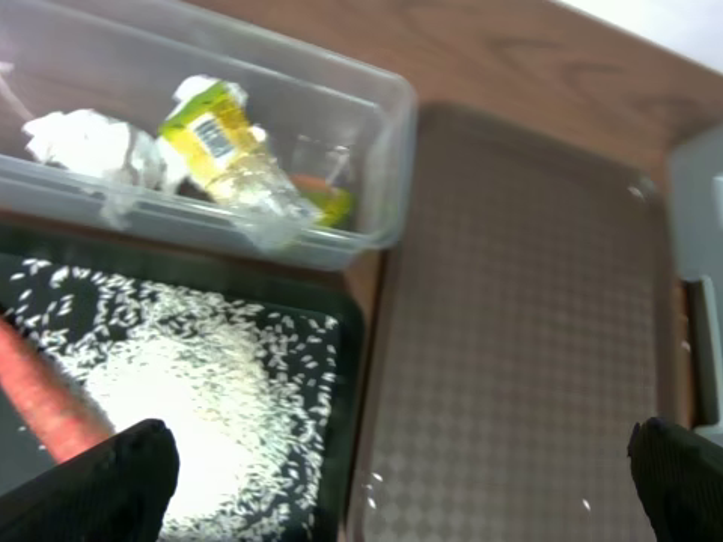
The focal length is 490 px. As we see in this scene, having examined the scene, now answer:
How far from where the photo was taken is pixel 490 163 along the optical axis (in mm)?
470

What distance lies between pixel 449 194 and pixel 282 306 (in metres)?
0.184

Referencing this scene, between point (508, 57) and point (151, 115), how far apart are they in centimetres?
36.2

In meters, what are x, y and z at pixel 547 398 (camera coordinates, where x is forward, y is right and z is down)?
(0.415, 0.163, 0.111)

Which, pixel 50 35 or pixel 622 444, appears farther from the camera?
pixel 622 444

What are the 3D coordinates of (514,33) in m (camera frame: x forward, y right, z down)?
(0.530, 0.170, -0.264)

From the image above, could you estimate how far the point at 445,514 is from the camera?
364 mm

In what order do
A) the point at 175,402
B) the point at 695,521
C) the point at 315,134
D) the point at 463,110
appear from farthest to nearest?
the point at 463,110 → the point at 315,134 → the point at 175,402 → the point at 695,521

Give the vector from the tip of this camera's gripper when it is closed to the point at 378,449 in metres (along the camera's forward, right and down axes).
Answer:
(0.271, 0.006, 0.100)

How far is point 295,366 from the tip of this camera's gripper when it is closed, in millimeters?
281

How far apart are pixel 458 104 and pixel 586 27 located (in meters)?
0.235

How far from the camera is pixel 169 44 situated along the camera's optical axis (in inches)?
13.54

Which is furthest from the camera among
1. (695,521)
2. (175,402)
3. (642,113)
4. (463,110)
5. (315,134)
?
(642,113)

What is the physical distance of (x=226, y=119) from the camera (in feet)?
1.136

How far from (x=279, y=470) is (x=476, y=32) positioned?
0.467 meters

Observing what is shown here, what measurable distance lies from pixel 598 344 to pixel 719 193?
0.205m

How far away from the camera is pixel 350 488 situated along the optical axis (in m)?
0.353

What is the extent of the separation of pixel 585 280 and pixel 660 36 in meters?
0.369

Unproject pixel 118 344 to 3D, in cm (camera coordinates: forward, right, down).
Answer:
(34.1, -16.2, 4.9)

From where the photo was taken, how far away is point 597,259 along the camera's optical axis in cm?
47.2

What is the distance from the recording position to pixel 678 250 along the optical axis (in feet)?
1.632

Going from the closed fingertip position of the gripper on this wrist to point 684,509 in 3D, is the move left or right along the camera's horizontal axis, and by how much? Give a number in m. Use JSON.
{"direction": "right", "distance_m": 0.047}

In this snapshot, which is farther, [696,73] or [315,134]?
[696,73]

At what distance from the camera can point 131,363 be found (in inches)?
13.39

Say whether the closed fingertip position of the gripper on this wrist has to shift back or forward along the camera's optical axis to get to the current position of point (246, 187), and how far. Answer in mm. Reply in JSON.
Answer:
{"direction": "forward", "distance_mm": 257}

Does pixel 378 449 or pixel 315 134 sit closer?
pixel 378 449

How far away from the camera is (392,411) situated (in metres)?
0.376
